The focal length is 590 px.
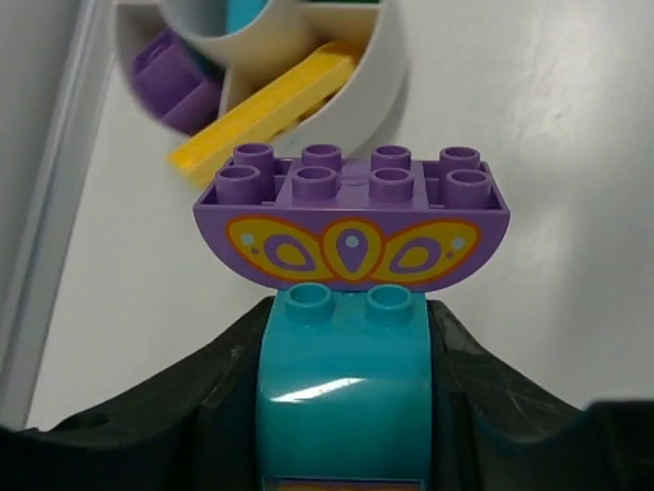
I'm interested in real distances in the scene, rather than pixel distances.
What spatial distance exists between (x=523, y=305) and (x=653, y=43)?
16.8 cm

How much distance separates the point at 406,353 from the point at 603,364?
0.253 metres

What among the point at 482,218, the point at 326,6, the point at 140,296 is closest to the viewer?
the point at 482,218

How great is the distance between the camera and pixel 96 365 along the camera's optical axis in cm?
41.0

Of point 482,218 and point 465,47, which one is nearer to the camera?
point 482,218

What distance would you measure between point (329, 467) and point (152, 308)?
320 millimetres

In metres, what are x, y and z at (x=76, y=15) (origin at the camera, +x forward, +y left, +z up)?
(0.489, 0.200, 0.184)

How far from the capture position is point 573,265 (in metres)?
0.324

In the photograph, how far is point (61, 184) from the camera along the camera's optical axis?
0.461 meters

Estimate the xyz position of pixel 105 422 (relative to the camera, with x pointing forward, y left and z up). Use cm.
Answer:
(7.7, 2.8, -2.2)

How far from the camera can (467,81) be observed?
355mm

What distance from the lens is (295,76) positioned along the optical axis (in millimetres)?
291

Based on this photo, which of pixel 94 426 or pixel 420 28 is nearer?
pixel 94 426

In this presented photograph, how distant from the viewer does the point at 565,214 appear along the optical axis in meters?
0.328

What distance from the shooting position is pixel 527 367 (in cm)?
32.5

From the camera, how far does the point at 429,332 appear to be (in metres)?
0.111

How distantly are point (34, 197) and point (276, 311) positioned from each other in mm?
412

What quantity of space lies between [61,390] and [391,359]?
0.374 meters

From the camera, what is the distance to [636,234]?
0.315m

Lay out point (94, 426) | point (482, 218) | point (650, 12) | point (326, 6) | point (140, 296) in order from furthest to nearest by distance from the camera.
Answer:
point (140, 296), point (650, 12), point (326, 6), point (482, 218), point (94, 426)

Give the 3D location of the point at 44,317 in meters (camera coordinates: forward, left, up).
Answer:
(0.447, 0.206, -0.053)

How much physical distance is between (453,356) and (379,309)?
0.056ft

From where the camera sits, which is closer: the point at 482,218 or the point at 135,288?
the point at 482,218
